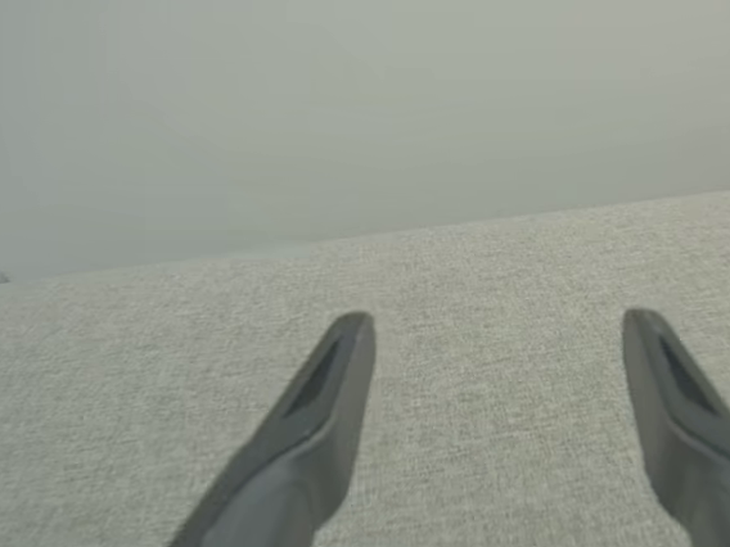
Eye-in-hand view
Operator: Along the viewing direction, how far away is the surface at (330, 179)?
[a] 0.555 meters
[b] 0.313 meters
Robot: a
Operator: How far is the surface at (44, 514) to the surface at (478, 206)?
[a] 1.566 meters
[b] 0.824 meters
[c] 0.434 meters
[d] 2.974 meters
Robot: c
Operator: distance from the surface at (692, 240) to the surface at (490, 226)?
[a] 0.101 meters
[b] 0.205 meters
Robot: a
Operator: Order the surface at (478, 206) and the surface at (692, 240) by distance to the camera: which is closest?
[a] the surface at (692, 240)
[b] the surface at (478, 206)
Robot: a
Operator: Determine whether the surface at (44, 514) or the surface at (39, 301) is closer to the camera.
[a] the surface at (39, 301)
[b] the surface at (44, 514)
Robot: b
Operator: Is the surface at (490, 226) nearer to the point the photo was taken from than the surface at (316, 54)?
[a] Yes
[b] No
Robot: a
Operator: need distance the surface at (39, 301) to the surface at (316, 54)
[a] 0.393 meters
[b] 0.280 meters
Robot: b
